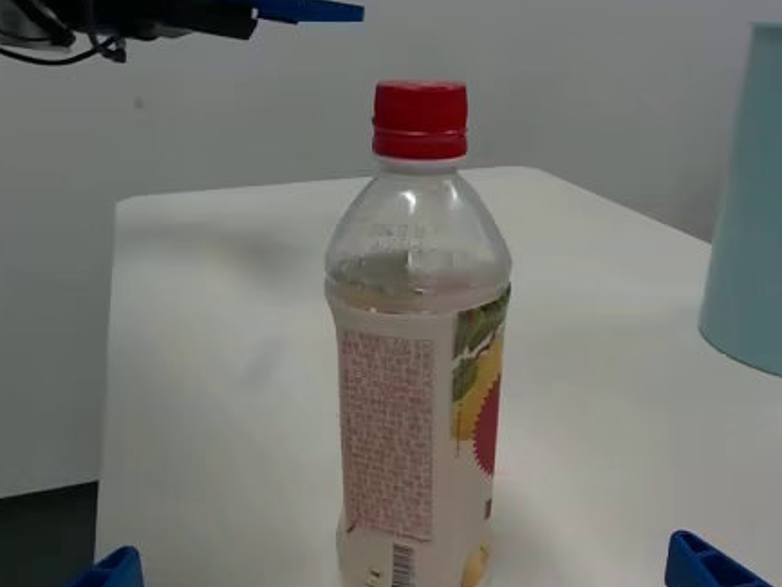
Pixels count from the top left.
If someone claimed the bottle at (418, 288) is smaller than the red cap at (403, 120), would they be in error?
Yes
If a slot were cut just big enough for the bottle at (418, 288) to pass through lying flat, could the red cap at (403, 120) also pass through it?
Yes
